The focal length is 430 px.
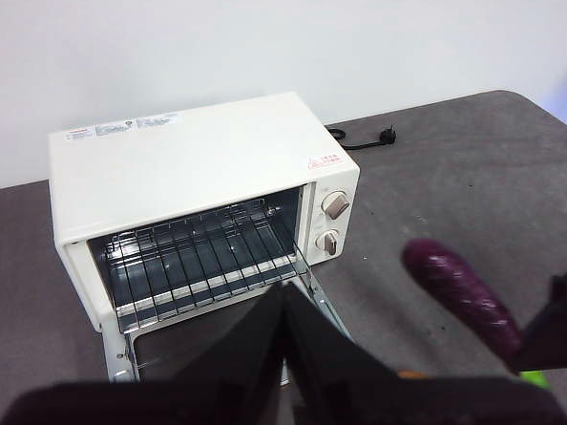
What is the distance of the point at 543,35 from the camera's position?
107.8 centimetres

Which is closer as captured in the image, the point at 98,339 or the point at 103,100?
the point at 98,339

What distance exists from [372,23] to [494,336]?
72.1 cm

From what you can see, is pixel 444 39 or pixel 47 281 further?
pixel 444 39

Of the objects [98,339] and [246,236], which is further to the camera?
[246,236]

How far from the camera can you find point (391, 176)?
2.861 ft

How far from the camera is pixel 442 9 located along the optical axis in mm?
910

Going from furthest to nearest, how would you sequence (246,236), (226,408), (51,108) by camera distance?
(51,108)
(246,236)
(226,408)

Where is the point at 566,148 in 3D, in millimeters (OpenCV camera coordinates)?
(627, -142, 964)

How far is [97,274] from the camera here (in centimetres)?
49.6

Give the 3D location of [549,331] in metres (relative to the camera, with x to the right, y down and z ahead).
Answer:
(0.181, 0.081, 0.297)

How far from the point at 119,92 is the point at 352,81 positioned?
483mm

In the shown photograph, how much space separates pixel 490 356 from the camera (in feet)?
1.97

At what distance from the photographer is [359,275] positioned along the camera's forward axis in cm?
68.8

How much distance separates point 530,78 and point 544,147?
312 mm

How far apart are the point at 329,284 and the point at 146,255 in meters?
0.28

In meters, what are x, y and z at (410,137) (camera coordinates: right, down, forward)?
(0.286, -0.170, 0.974)

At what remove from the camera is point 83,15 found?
65.8cm

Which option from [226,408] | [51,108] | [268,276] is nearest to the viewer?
[226,408]

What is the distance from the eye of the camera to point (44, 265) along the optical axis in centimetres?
67.6

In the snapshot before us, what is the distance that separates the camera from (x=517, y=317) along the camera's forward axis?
647mm

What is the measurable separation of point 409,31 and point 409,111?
0.20 metres

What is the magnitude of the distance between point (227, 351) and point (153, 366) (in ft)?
1.75
